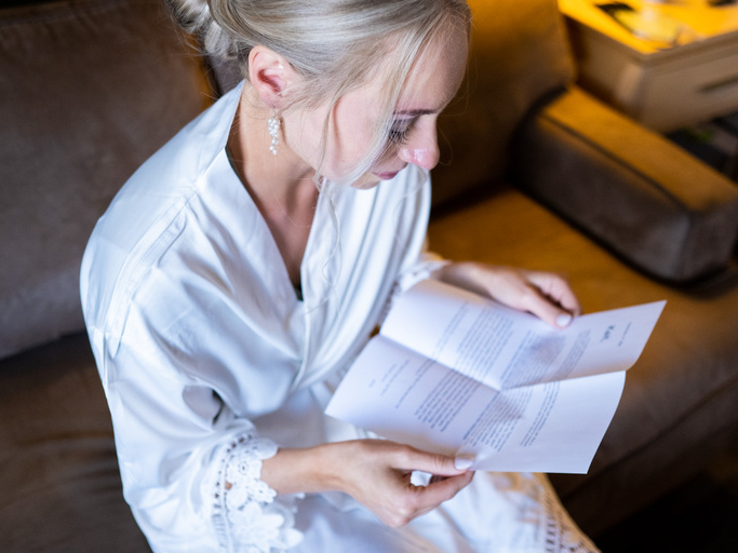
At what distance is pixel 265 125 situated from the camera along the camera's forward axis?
2.63ft

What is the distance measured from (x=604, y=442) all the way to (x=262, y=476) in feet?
2.10

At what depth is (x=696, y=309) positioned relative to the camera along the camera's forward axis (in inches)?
50.5

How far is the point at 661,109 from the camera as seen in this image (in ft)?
5.55

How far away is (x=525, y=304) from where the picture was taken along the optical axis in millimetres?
994

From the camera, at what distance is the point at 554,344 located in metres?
0.92

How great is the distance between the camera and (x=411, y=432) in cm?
78

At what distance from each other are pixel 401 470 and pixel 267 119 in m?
0.44

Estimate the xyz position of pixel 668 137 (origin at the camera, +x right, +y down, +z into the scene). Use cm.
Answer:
(107, -50, 238)

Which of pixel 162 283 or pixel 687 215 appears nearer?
pixel 162 283

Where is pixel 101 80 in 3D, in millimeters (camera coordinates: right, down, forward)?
(-424, -310, 1045)

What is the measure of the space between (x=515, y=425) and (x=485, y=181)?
90 cm

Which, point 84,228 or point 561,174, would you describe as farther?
point 561,174

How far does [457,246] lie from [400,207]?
0.39 metres

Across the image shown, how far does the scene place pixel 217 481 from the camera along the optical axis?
80 cm

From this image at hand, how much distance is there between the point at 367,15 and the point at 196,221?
31 centimetres

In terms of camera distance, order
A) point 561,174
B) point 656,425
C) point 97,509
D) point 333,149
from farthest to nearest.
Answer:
point 561,174 → point 656,425 → point 97,509 → point 333,149

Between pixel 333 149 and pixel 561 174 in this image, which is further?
pixel 561 174

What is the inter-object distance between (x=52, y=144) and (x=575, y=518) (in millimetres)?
1119

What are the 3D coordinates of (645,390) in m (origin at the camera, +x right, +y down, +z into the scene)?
(0.49, 0.20, 1.18)

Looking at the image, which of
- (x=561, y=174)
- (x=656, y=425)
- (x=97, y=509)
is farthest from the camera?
(x=561, y=174)

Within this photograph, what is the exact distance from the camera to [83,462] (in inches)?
39.5

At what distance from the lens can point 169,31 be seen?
3.59ft
